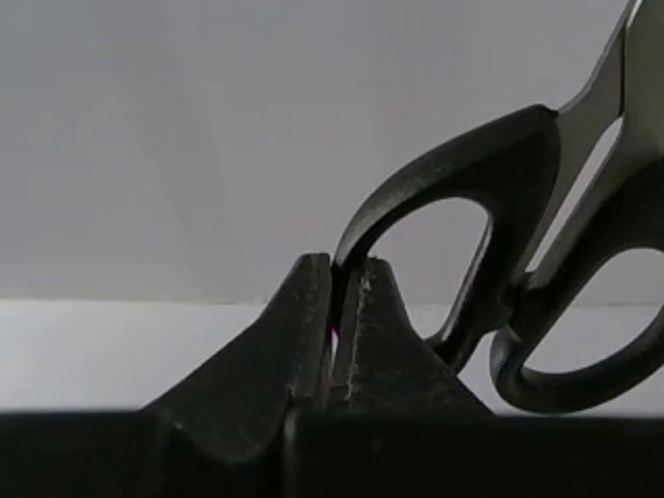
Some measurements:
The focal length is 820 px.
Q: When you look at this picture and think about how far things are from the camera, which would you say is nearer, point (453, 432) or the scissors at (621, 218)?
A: point (453, 432)
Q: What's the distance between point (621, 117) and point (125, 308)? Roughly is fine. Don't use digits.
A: seventy centimetres
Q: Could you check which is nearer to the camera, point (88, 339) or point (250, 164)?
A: point (250, 164)
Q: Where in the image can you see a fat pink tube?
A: not visible
